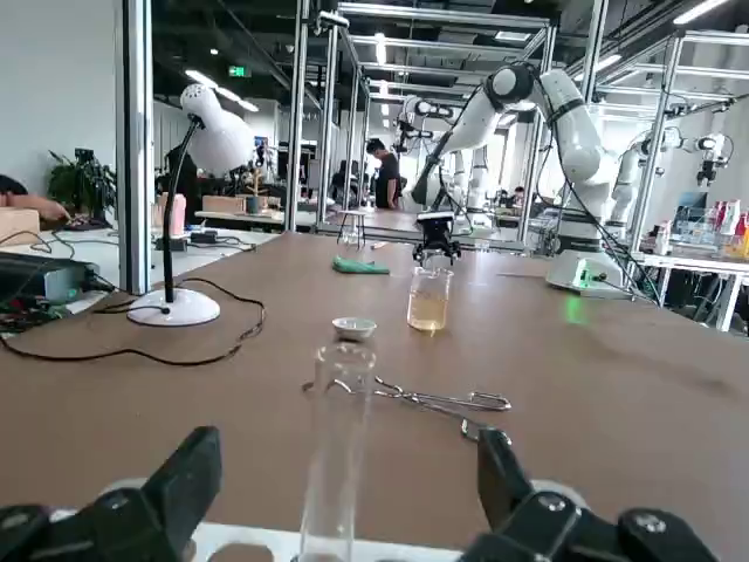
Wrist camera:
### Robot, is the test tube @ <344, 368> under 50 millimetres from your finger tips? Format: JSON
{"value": true}

